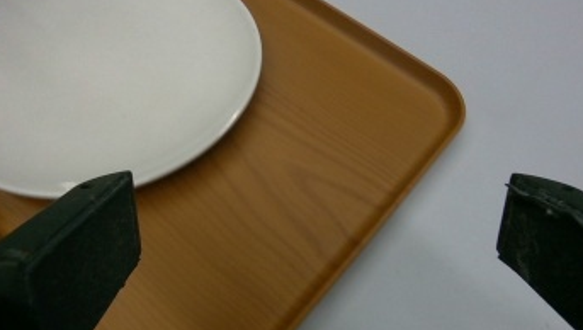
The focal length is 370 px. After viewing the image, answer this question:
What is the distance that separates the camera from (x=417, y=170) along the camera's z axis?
225 millimetres

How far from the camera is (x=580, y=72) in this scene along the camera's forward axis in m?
0.283

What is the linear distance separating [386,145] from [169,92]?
146 mm

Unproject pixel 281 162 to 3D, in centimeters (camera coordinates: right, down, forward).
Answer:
(-0.6, -0.2, 22.4)

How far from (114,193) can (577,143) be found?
0.286 m

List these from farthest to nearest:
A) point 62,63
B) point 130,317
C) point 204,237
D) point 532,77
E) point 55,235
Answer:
point 532,77 > point 62,63 > point 204,237 > point 130,317 > point 55,235

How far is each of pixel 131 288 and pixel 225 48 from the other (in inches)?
6.47

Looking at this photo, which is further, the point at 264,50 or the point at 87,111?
the point at 264,50

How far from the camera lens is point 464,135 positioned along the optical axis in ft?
0.810

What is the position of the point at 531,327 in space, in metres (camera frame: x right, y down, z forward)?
(0.122, 0.082, 0.189)

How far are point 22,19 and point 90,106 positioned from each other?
97 mm

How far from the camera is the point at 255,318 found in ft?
0.590

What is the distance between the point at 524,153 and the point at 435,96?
0.067 meters

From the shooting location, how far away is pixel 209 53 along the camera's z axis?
0.258 meters

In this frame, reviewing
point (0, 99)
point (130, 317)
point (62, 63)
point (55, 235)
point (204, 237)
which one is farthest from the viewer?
point (62, 63)

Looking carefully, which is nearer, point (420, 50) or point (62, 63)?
point (62, 63)

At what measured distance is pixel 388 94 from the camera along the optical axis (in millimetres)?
256

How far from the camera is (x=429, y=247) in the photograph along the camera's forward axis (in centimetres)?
20.7

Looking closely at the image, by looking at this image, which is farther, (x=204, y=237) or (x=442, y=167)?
(x=442, y=167)

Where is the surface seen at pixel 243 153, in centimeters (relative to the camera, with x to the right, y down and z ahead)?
(-2.9, -0.7, 22.5)

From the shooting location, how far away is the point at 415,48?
28.6 centimetres

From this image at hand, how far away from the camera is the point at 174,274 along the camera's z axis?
188 mm

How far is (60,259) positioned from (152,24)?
0.250 metres
